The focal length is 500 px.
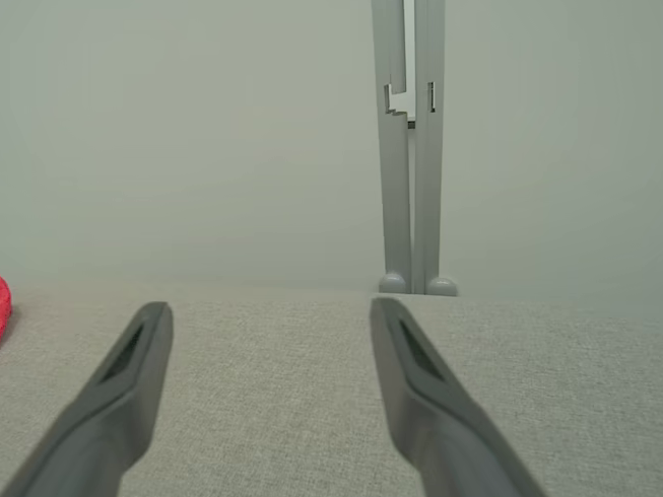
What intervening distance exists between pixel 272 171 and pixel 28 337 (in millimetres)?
423

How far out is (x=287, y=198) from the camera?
754 millimetres

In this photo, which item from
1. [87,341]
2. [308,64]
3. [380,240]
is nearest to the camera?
[87,341]

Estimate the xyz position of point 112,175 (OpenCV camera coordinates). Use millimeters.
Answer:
(-373, -125, 815)

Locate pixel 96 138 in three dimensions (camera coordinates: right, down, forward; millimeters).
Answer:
(-388, -185, 792)

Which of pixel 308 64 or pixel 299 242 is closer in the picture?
pixel 308 64

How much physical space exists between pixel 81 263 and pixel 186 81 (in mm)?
431

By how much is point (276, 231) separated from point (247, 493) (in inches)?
21.96

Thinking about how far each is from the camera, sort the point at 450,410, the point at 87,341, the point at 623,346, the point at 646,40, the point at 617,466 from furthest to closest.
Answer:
the point at 646,40
the point at 87,341
the point at 623,346
the point at 617,466
the point at 450,410

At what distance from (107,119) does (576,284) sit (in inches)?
28.51

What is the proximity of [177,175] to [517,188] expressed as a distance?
1.609ft

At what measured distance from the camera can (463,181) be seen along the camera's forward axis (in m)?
0.677

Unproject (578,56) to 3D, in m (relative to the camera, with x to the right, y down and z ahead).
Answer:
(0.263, -0.207, 0.593)

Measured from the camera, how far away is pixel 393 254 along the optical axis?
0.748 metres

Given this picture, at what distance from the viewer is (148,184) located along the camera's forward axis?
0.804 metres

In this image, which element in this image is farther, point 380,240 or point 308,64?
point 380,240

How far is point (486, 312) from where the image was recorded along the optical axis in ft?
1.340

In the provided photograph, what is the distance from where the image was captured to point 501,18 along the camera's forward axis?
596 mm

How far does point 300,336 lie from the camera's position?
383 mm

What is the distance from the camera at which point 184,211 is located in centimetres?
80.7

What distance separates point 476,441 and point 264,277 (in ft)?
2.479

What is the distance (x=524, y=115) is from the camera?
62.9cm

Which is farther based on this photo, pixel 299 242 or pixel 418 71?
pixel 299 242
